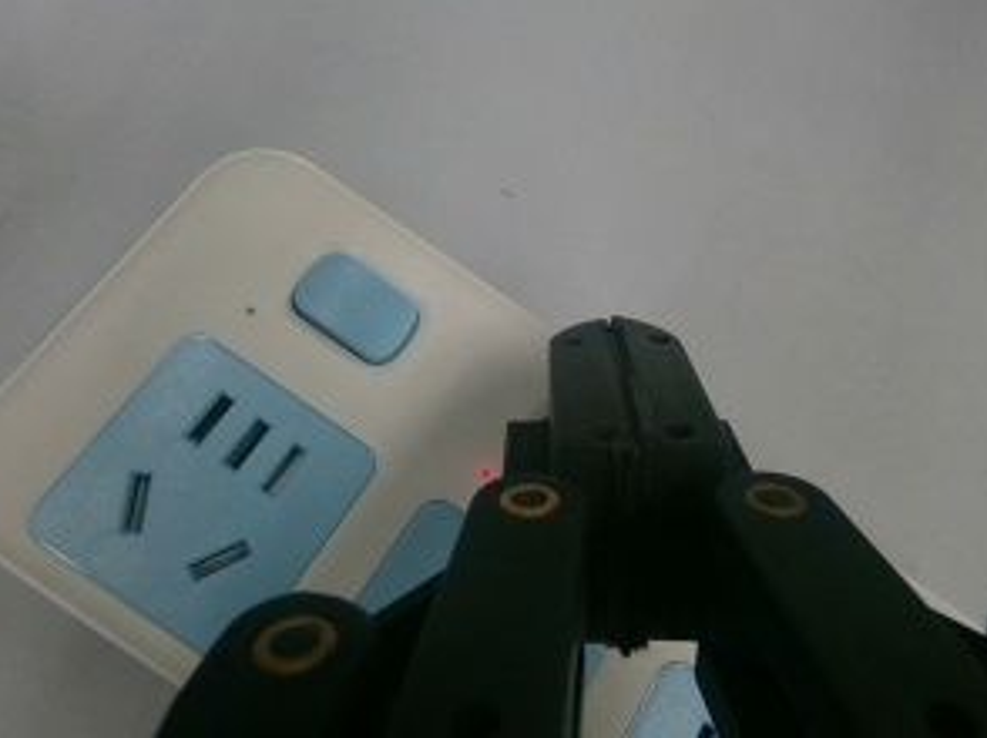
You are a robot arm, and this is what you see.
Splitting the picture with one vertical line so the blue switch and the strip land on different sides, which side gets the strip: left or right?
Left
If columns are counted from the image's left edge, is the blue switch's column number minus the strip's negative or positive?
Positive
